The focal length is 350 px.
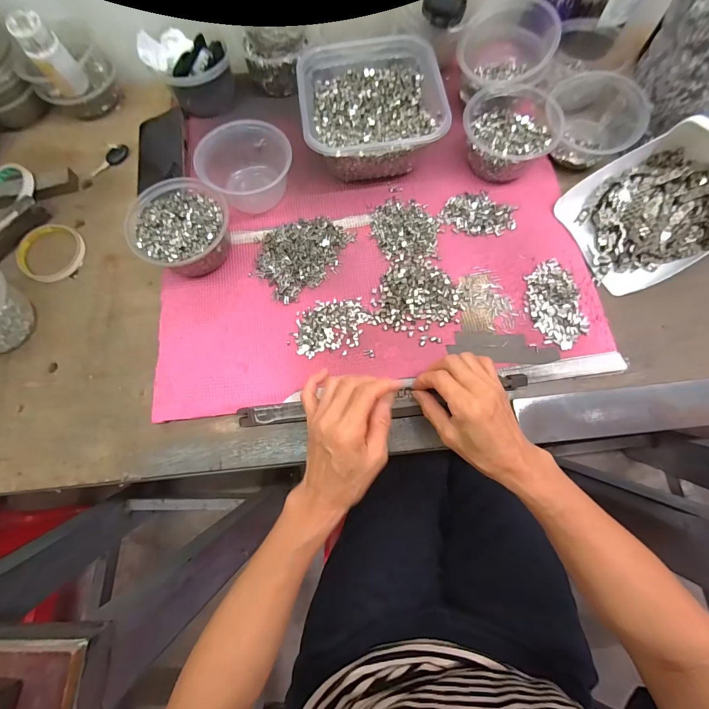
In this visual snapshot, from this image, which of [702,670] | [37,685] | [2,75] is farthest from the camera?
[2,75]

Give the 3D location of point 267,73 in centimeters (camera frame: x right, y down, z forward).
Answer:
(-12.2, -39.5, 49.1)

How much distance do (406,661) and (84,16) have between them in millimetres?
938

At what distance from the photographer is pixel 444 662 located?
376mm

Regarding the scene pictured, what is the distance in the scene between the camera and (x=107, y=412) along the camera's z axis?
1.315ft

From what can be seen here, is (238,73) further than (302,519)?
Yes

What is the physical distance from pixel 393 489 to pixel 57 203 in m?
0.617

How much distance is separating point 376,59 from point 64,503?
1.348m

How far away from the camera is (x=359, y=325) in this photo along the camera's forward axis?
1.350 ft

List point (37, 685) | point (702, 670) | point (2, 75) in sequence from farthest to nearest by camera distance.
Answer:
point (2, 75), point (37, 685), point (702, 670)

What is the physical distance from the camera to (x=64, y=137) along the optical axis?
53.0cm

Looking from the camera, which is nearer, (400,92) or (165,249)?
(165,249)

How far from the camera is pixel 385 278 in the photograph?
42.5cm

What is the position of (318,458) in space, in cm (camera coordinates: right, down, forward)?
(-3.2, 9.2, 30.9)

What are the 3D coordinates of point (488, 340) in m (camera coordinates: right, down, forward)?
(0.154, -0.016, 0.402)

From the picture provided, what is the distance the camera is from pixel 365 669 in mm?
383

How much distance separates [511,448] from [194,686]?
1.048ft

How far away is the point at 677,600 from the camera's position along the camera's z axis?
0.283 m

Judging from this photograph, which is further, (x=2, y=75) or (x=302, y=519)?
(x=2, y=75)

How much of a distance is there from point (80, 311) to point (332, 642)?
52.4cm

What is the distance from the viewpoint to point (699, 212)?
411 mm

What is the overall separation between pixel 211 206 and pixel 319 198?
143 millimetres

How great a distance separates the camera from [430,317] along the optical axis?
410 millimetres
